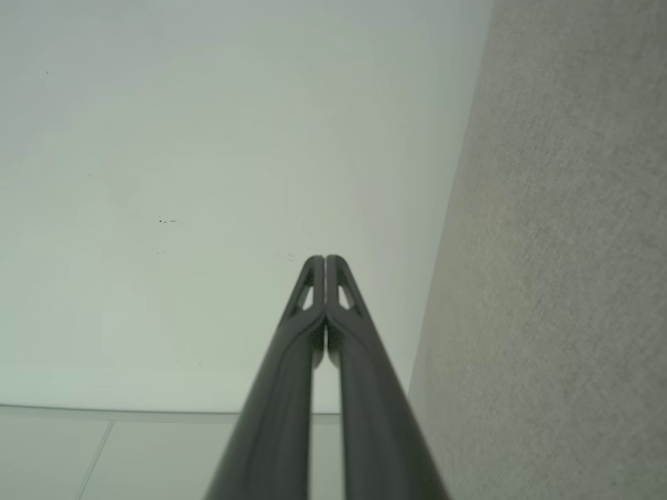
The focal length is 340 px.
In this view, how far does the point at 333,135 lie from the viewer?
1.516ft

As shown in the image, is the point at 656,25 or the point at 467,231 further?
the point at 467,231

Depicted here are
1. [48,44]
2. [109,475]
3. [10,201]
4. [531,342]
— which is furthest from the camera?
[109,475]

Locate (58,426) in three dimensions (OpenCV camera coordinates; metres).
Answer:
(-0.611, 0.393, 0.707)

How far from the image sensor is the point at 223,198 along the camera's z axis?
501mm

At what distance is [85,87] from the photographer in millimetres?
428

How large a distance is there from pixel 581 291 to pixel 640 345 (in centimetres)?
3.9

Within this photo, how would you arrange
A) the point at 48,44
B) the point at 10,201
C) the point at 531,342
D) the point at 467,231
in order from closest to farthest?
the point at 531,342
the point at 467,231
the point at 48,44
the point at 10,201

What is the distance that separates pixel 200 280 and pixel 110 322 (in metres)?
0.210

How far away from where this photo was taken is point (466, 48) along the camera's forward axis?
0.427 m

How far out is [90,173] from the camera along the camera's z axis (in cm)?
48.2

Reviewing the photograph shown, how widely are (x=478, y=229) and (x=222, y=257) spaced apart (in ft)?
1.321

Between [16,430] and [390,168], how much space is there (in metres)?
0.965

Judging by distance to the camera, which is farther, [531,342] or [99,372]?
[99,372]

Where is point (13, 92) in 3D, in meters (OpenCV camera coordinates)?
(-0.439, -0.217, 0.426)

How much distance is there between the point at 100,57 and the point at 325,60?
29.2 cm

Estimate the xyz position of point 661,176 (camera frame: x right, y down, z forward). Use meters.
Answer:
(0.135, -0.031, 0.137)

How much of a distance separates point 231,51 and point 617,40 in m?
0.402

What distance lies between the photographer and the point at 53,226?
0.522 m

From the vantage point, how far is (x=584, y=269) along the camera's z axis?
178 mm

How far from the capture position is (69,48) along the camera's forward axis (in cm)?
40.7

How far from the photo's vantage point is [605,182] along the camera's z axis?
16.4cm

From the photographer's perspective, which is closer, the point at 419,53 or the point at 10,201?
the point at 419,53
